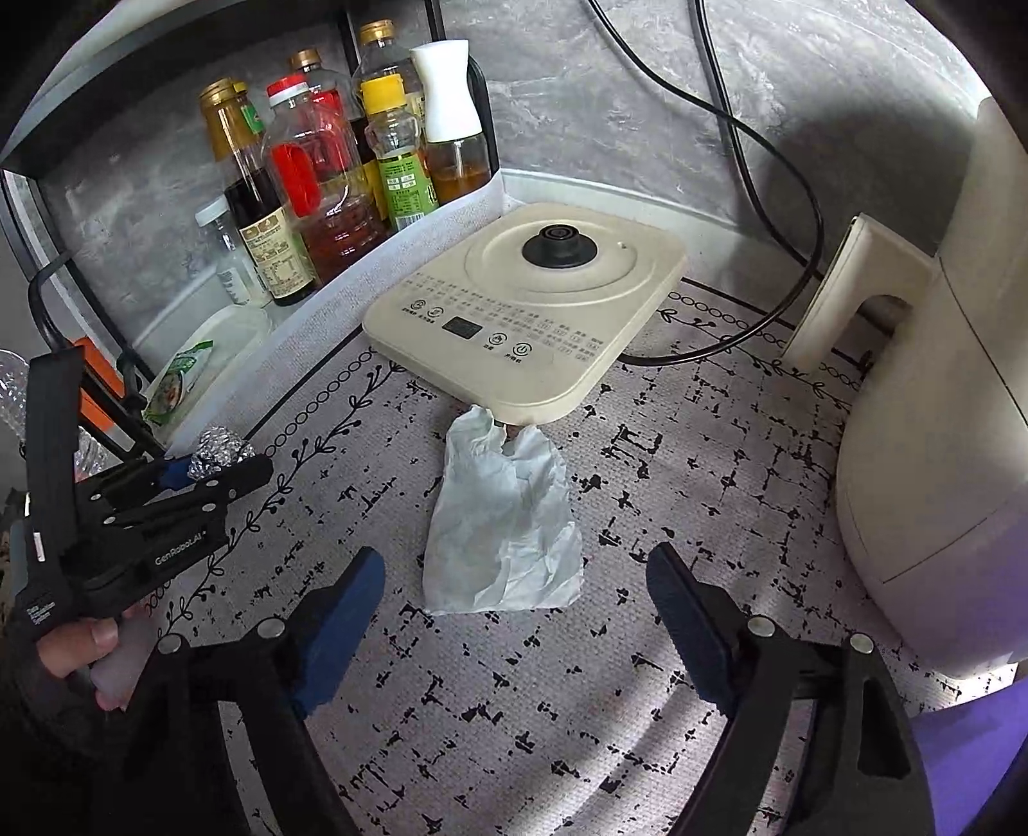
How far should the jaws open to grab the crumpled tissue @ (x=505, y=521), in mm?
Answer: 67
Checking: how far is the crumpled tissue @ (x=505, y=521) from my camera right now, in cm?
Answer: 17
